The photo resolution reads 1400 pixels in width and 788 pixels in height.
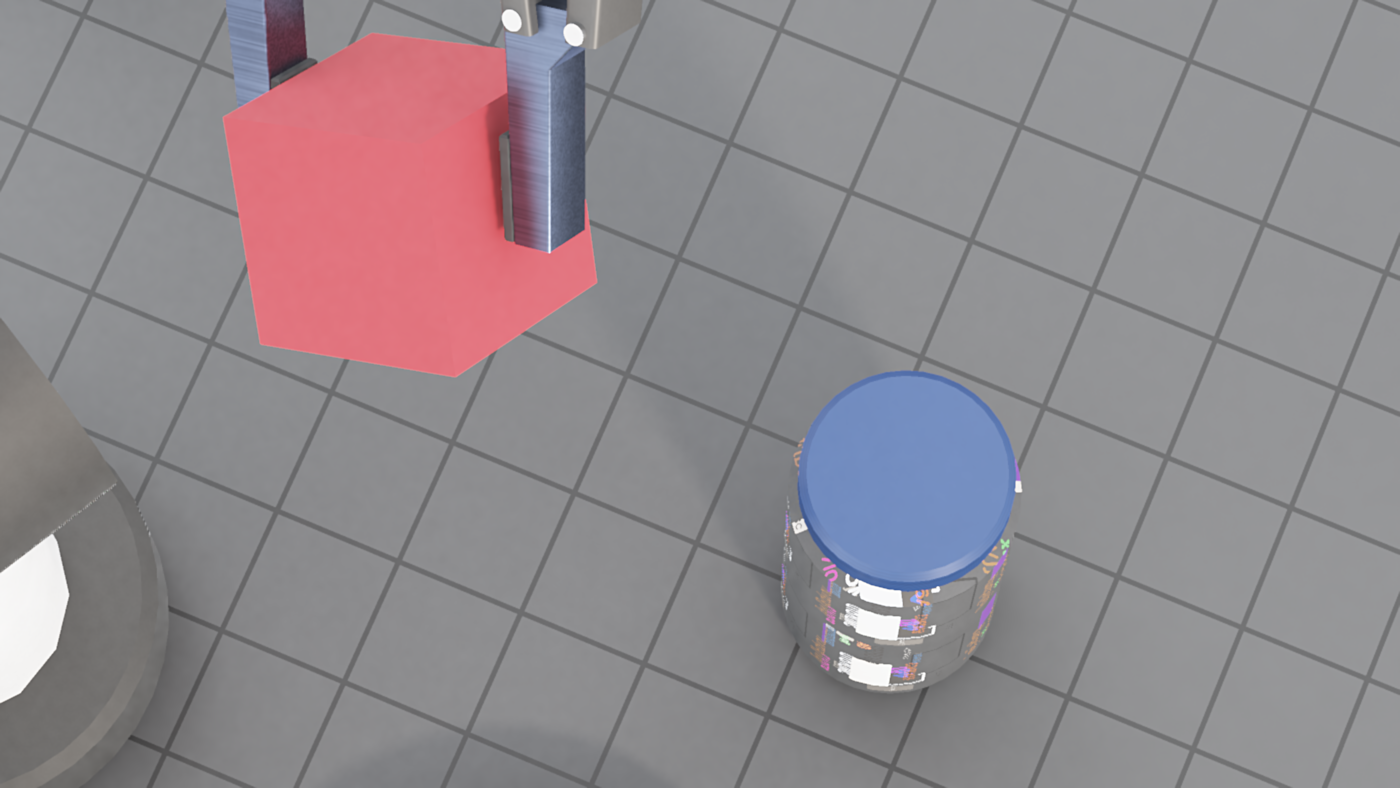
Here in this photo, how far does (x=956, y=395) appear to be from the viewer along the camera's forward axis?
1215mm

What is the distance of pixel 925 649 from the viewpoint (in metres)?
1.276

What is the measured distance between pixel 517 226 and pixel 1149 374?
0.412 meters

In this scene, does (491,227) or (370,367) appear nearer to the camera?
(491,227)

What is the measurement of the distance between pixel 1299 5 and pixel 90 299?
0.359m

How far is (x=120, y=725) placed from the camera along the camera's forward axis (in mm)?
1309

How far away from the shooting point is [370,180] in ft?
3.192

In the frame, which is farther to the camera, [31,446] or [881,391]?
[881,391]

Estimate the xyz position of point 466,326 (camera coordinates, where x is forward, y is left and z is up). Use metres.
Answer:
(0.983, 0.048, 0.014)

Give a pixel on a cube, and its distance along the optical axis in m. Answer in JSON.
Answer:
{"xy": [390, 210], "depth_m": 0.973}

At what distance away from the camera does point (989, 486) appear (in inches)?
47.58

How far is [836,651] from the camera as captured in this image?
129.5 centimetres

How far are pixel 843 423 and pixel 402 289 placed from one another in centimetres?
25.4

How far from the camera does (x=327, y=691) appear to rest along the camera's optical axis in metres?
1.334

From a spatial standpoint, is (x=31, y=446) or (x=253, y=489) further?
(x=253, y=489)

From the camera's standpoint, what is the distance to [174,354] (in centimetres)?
136.0

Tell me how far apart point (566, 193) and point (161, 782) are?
39.9cm

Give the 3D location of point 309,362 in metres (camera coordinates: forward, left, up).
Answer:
(1.359, 0.111, 0.009)
